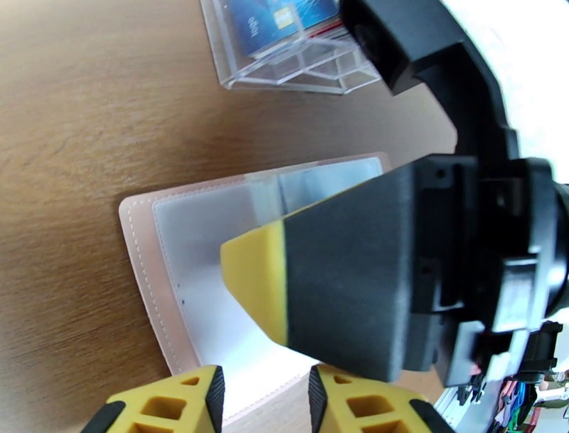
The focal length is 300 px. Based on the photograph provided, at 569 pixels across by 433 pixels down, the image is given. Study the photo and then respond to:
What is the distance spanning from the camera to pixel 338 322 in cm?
7.3

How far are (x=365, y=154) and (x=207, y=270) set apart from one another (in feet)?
0.41

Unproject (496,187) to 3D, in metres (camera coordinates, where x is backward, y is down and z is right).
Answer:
(-0.060, -0.009, 0.058)

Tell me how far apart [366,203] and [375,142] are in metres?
0.15

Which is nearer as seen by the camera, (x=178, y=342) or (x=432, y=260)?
(x=432, y=260)

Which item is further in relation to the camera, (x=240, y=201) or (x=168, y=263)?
(x=240, y=201)

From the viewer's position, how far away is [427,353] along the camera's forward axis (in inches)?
2.80

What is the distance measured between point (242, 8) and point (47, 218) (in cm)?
13.3

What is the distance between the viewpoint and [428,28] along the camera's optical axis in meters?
0.07

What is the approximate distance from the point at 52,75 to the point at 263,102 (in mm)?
105

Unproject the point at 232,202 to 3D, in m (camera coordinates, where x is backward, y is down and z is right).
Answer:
(-0.131, -0.009, -0.017)

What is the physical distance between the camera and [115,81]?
10.3 cm

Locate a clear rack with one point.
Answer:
[285,63]

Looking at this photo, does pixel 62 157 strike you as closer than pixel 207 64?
Yes

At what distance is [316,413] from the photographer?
3.06 inches

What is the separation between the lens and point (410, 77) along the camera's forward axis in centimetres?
9.0

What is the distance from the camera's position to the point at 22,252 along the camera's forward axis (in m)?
0.08

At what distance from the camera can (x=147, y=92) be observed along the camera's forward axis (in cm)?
11.2
